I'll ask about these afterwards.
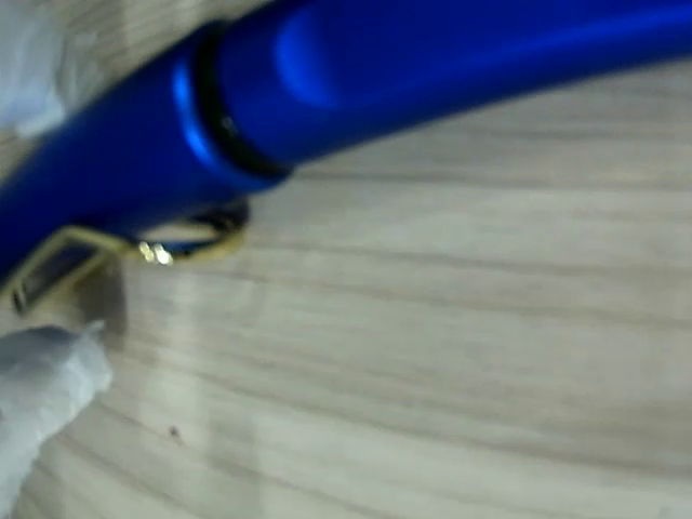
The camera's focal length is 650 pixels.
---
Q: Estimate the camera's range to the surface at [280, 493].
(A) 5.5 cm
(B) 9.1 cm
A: A
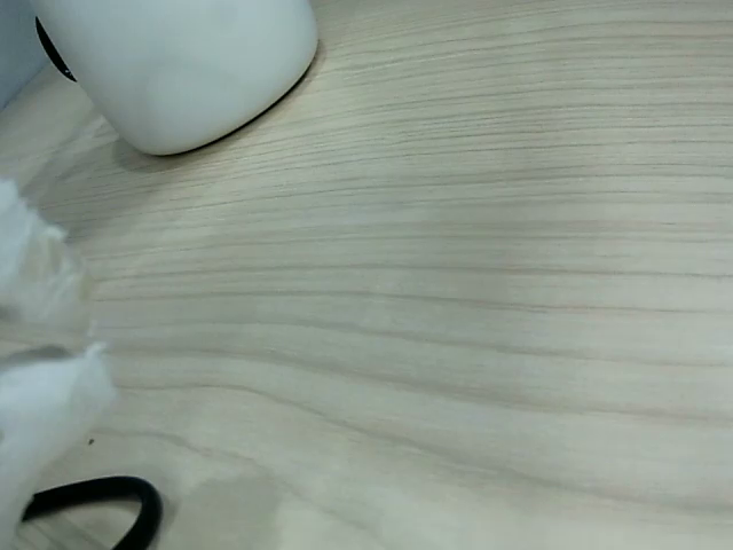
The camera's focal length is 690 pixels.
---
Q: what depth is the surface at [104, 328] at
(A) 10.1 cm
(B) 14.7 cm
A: A
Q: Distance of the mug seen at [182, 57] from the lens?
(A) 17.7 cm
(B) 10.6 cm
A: B
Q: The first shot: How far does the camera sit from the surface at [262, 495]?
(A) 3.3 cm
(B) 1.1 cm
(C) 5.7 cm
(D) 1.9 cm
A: C
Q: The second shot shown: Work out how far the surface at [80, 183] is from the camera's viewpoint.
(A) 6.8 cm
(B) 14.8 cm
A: B
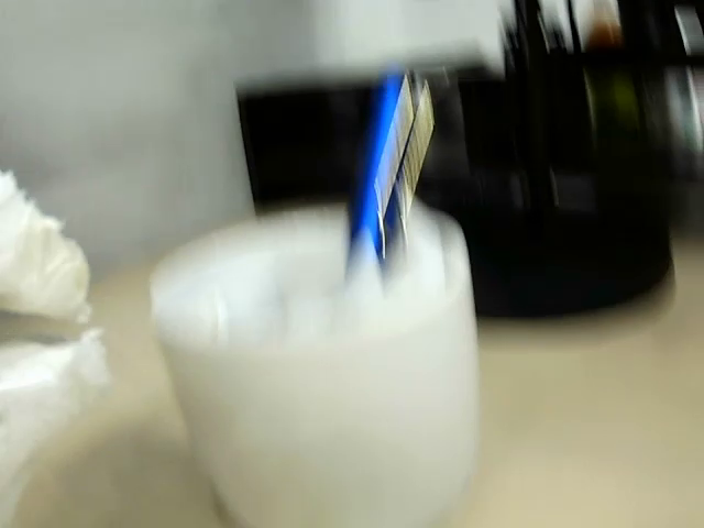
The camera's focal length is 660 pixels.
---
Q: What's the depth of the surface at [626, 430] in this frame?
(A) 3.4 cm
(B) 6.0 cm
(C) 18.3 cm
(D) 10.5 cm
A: D
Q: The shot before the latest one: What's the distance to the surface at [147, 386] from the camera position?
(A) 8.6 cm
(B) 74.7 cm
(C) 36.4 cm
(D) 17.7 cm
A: A
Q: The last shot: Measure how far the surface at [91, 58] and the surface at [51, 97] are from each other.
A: 2.4 cm
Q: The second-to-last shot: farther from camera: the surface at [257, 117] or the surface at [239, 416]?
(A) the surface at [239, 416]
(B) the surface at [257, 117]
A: B
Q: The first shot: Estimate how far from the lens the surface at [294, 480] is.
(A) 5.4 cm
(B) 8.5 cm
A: A
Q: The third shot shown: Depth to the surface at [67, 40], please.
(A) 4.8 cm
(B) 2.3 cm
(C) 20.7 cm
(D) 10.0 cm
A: C
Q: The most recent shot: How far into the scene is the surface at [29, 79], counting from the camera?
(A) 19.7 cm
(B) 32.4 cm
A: A
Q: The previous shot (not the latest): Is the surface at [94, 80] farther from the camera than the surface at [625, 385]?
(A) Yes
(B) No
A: A
